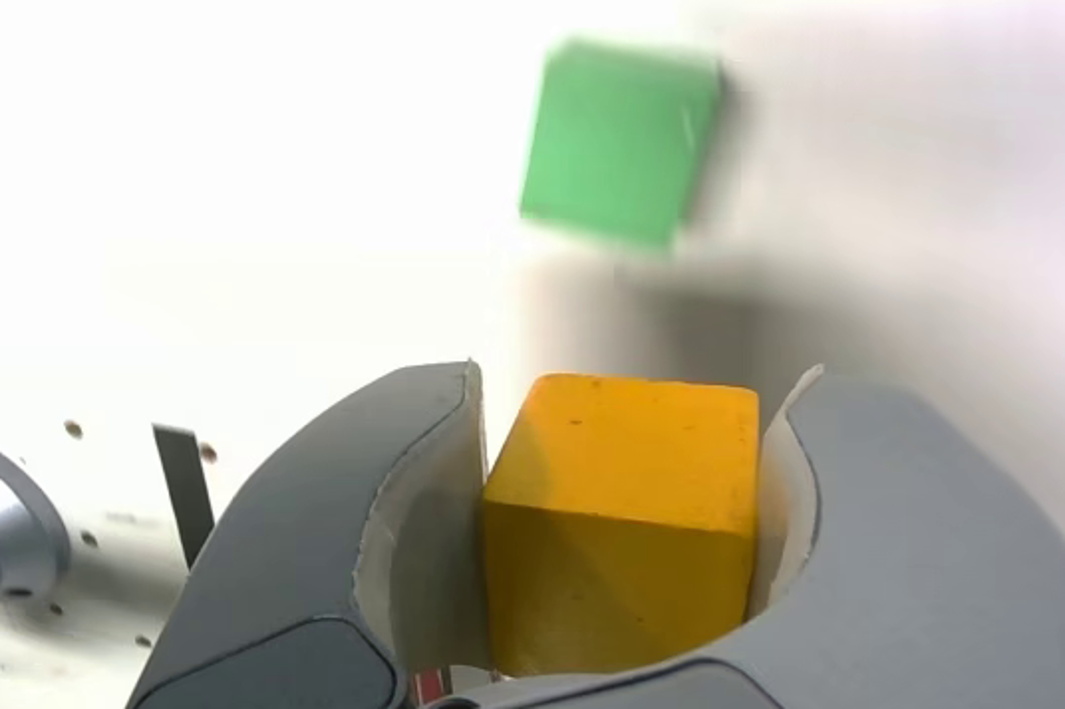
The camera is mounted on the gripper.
Input: In a nearest-first ordering of the green cube at <626, 118> and the yellow cube at <638, 574> by distance from the camera, would placing the yellow cube at <638, 574> second be wrong or correct?
Output: wrong
Input: If the camera's view of one object were obstructed by the other after lining them up, which would be getting obstructed, the green cube at <626, 118> or the yellow cube at <638, 574>?
Output: the green cube
